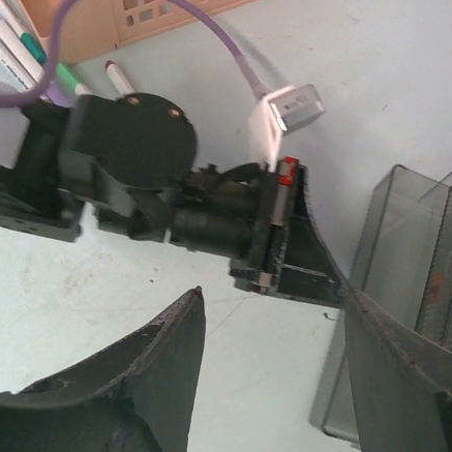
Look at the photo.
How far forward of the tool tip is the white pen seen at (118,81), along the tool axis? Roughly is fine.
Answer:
about 12 in
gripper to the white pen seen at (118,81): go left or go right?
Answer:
left
